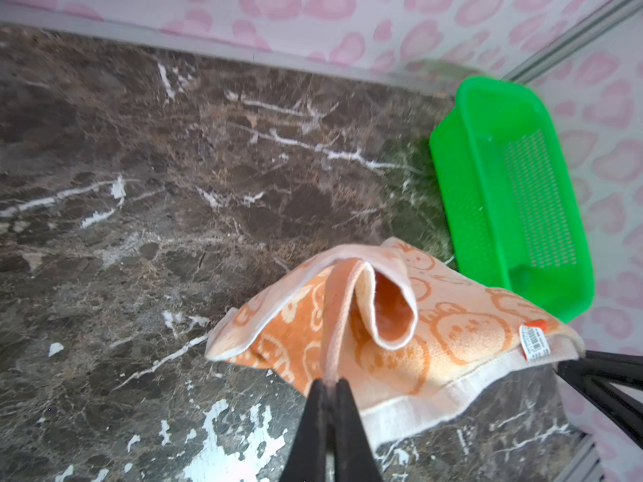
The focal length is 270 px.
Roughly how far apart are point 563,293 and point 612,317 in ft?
0.466

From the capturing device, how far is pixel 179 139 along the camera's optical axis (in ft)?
1.011

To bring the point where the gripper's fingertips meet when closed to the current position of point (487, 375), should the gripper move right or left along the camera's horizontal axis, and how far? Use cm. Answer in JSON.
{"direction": "right", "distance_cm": 10.7}

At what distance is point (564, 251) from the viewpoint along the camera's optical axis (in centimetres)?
48.8

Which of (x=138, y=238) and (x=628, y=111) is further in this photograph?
(x=628, y=111)

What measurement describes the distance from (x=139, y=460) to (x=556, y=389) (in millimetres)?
700

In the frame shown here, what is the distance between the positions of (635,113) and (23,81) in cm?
84.0

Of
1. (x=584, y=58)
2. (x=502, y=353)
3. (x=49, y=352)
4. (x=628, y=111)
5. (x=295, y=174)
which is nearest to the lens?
(x=502, y=353)

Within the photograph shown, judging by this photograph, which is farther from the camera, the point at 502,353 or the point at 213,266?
the point at 213,266

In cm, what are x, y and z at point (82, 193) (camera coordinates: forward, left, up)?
(26.3, 22.7, 4.3)

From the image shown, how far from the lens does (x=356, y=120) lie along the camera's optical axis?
422 mm

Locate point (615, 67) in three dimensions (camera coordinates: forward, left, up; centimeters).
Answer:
(46.1, -51.6, 28.5)

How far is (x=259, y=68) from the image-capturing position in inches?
14.41

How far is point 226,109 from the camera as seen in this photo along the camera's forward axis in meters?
0.338

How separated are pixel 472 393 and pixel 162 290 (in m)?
0.281

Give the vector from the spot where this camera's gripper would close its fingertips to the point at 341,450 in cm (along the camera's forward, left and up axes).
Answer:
(-3.0, -0.3, 0.4)

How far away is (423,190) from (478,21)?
0.261 m

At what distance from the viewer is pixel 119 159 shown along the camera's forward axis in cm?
28.1

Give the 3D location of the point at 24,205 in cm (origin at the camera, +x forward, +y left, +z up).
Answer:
(24.5, 26.2, 3.0)

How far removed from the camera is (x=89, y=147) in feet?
0.893

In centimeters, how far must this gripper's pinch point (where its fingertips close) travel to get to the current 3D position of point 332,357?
1.2

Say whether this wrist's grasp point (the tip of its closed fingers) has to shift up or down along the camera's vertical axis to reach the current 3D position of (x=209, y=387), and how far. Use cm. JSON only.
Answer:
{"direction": "down", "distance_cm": 8.9}

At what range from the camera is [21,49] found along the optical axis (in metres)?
0.263

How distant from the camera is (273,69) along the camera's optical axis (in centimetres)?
37.5

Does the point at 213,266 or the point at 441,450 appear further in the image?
the point at 441,450

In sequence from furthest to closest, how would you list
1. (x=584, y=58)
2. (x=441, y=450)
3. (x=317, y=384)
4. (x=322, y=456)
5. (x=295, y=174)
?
(x=584, y=58)
(x=441, y=450)
(x=295, y=174)
(x=317, y=384)
(x=322, y=456)

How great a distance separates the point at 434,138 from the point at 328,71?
204 mm
